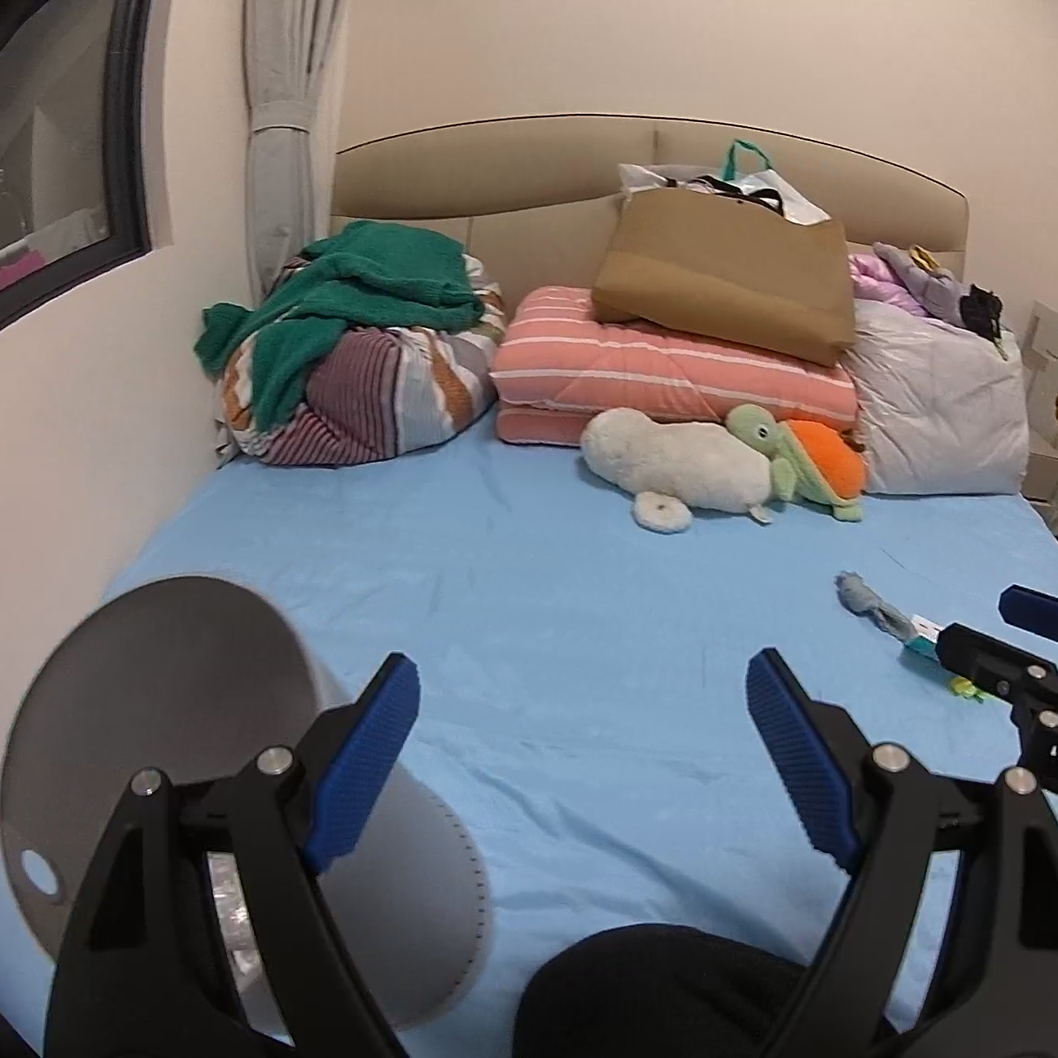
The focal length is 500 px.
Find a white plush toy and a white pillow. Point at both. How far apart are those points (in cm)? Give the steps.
White plush toy: pixel (675, 468), depth ≈ 67.7 cm
White pillow: pixel (942, 405), depth ≈ 66.9 cm
Gap in the image plane ≈ 49.8 cm
Depth gap = 67.7 - 66.9 = 0.8 cm
Straight-line distance = √(gap in the image plane² + depth gap²) = √(49.8² + 0.8²) = 49.8 cm
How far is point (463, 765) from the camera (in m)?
0.416
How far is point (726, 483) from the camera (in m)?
0.672
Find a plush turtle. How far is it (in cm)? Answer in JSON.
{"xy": [811, 465], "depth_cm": 68.1}
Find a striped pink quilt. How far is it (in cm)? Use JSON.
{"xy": [562, 365], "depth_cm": 74.1}
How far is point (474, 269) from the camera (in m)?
0.991
